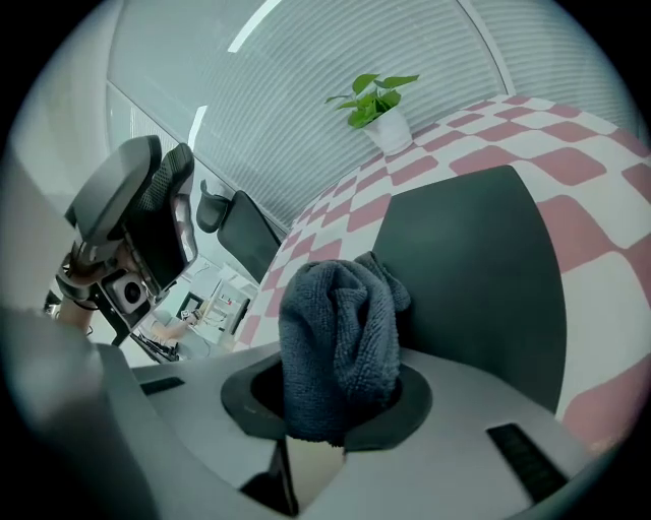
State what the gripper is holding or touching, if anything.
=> The gripper is holding a crumpled dark blue-grey cloth.
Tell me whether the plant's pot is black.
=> No, it is white.
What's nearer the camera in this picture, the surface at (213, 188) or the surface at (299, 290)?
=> surface at (299, 290)
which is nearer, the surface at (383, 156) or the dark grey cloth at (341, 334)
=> dark grey cloth at (341, 334)
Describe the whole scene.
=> A gripper holds a crumpled dark blue-grey towel near a table with a pink and white checkered covering. A dark, flat panel is by the table edge and a green plant in a white pot stands on the table. Behind are ribbed pale blinds or panels, with another piece of robotic equipment and a dark chair-like object to the left.
